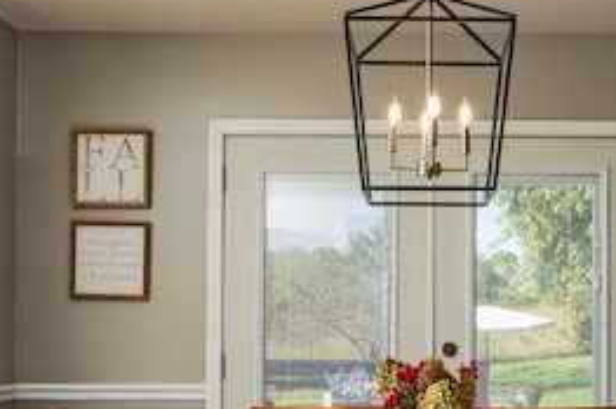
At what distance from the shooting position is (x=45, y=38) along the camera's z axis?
483cm

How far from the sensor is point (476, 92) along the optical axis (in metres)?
4.54

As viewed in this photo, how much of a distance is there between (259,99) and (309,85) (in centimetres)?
22

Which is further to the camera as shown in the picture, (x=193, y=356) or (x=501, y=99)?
(x=193, y=356)

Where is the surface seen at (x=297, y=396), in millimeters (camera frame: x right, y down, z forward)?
(-46, 833, 4526)

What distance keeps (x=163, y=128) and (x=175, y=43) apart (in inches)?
14.6

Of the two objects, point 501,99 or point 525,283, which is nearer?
point 501,99

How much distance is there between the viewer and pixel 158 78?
4.76 meters

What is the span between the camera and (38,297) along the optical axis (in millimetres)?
4688

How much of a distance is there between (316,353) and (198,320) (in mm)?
528

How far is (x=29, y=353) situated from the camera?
4.66m

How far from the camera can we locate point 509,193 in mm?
4509

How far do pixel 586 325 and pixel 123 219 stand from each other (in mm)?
2066

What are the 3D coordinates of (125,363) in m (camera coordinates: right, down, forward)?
(-0.78, 0.69, 4.63)

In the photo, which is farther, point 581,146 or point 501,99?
point 581,146

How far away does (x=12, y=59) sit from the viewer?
4783mm

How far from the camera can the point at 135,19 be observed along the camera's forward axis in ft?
15.1

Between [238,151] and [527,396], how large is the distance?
64.9 inches

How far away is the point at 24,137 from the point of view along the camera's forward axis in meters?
4.77

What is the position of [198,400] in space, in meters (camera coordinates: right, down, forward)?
(-0.47, 0.85, 4.57)

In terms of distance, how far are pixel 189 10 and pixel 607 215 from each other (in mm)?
1945
